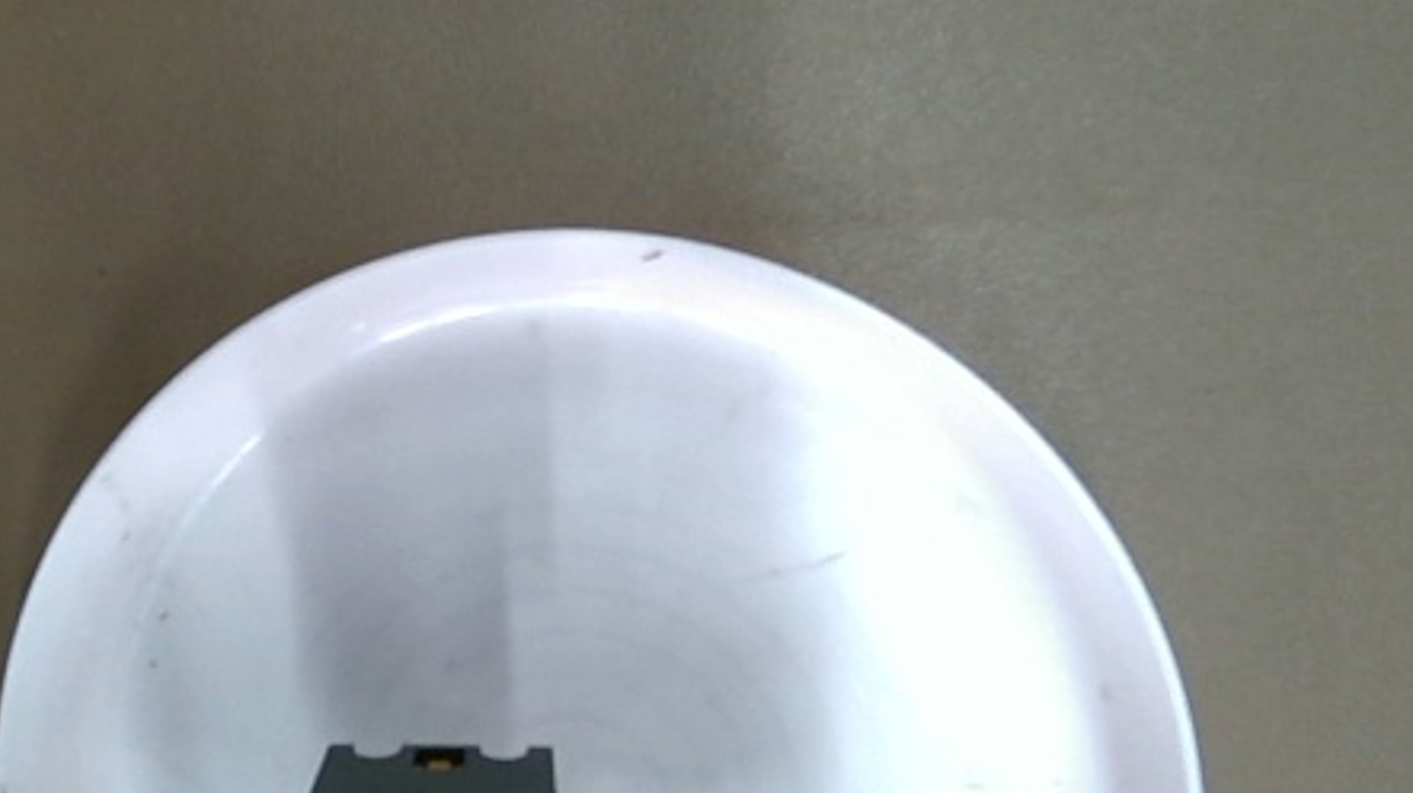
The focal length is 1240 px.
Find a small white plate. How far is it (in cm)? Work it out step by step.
Pixel: (621, 500)
Endpoints: (29, 596), (1192, 745)
Size in the image = √((1192 − 29)² + (745 − 596)²) = 1173 px
True size ≈ 17.7 cm
Depth = focal length × true size / size in the image = 1240 × 17.7 / 1173 = 18.7 cm
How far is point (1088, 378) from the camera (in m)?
0.188
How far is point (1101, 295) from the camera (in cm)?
18.6
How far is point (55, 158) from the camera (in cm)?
20.6
